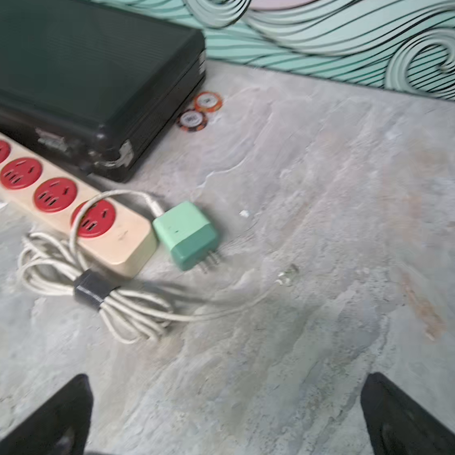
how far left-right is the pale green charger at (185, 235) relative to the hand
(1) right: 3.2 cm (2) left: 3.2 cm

(2)

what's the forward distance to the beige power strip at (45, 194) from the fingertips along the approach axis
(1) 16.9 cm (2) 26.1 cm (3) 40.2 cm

(1)

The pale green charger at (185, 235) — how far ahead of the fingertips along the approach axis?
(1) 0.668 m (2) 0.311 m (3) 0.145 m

(3)

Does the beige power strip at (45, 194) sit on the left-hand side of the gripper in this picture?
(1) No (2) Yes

(2)

